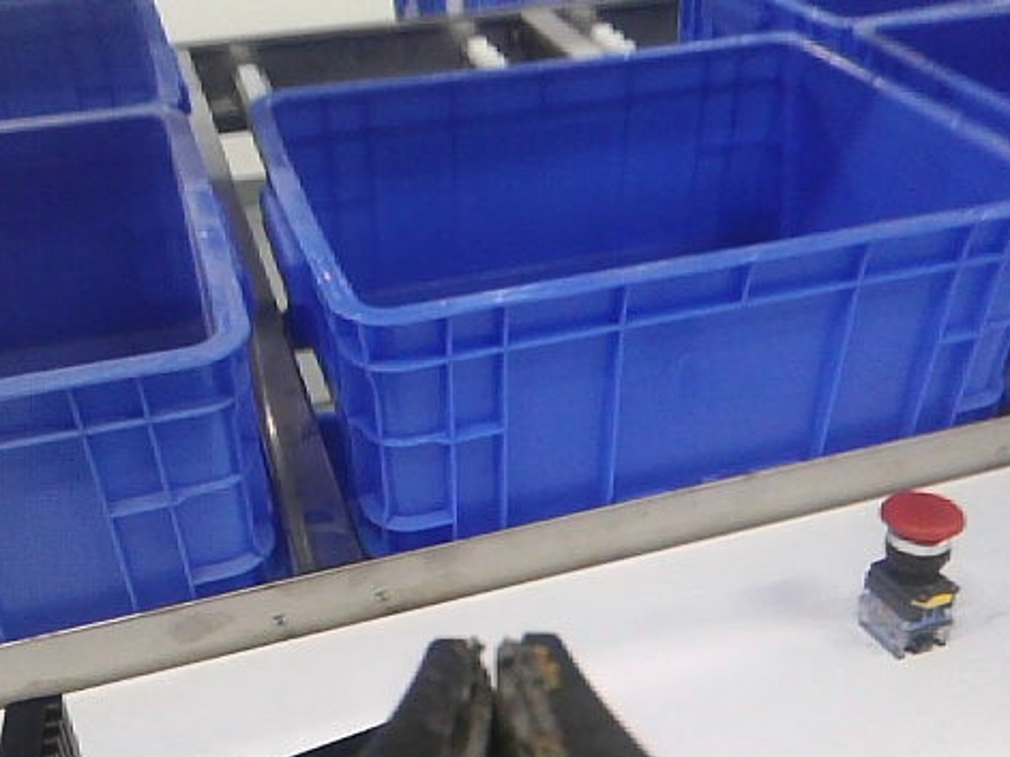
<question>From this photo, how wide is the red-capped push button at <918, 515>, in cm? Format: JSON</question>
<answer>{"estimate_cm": 4}</answer>
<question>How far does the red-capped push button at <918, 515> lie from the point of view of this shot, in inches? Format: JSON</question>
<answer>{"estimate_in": 20}</answer>
